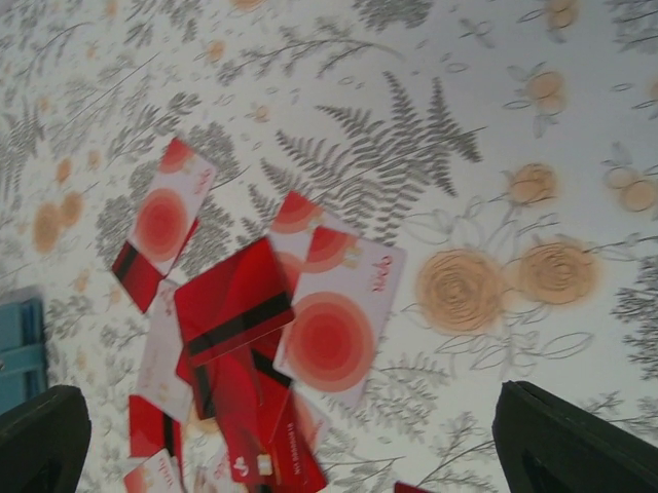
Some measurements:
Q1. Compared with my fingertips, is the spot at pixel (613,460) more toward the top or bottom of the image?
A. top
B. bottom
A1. B

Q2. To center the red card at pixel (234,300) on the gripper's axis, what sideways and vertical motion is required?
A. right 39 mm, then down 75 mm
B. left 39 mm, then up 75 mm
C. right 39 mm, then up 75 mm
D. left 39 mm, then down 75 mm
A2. D

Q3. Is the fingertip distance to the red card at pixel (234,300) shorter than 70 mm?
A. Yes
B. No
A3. B

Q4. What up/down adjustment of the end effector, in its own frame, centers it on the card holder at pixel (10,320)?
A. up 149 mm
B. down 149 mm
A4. B

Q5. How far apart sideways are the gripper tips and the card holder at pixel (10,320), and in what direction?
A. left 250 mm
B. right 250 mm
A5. A

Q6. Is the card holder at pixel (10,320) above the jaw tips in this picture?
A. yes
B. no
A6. A

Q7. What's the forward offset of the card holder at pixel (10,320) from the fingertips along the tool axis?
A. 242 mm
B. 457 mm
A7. A

